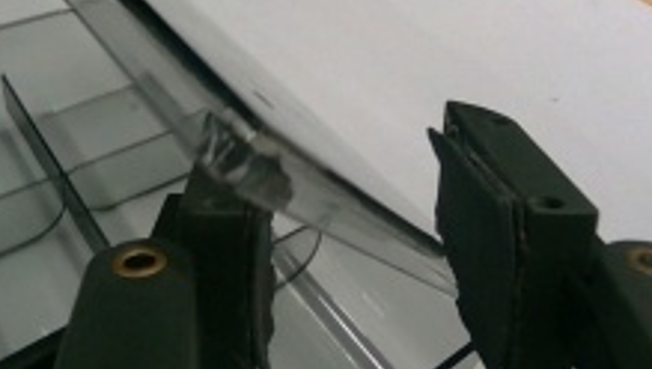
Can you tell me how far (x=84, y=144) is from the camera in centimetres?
24.5

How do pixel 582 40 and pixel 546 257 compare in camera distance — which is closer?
pixel 546 257

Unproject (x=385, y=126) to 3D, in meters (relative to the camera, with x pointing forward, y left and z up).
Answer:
(0.275, -0.025, 0.025)

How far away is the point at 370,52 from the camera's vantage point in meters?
0.313

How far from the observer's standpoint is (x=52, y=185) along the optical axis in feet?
0.730

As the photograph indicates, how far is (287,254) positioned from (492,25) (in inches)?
7.59

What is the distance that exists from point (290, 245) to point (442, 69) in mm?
133

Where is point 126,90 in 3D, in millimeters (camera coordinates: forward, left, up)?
(268, 84, 40)

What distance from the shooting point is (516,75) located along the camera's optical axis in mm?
312

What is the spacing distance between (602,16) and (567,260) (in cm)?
33.1

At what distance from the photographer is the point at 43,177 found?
230 millimetres

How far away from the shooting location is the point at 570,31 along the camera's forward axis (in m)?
0.347

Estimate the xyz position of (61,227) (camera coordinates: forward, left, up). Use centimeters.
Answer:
(21.5, 8.8, -1.4)

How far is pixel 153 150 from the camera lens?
0.246 m

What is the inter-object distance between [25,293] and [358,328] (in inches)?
4.04

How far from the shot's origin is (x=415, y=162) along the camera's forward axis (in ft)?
0.858

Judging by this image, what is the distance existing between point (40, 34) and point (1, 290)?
9.2cm

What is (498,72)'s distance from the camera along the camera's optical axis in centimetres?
31.3

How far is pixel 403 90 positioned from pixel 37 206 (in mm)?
161
